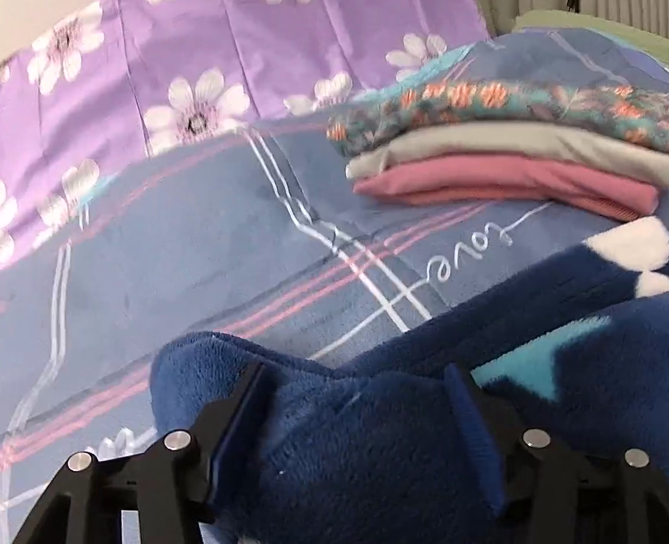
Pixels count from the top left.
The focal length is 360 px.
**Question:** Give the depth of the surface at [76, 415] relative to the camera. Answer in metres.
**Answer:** about 0.186 m

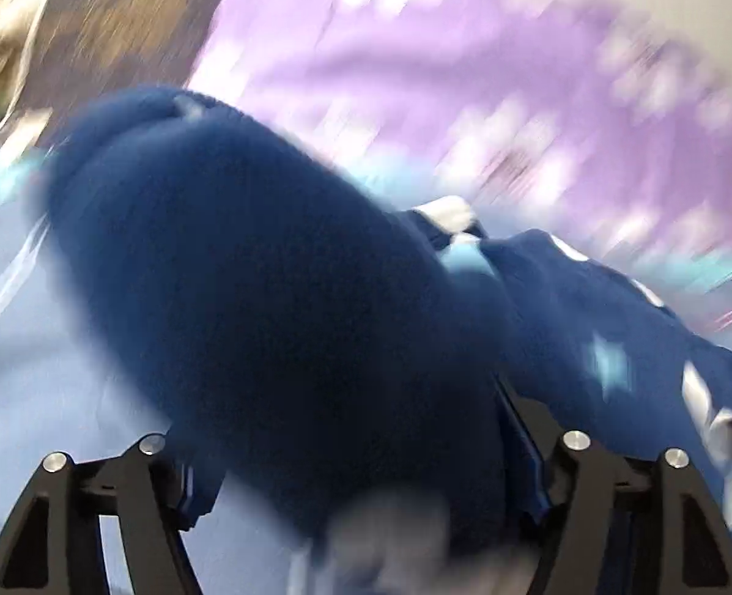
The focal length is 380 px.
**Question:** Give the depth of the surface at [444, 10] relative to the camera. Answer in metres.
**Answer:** about 0.538 m

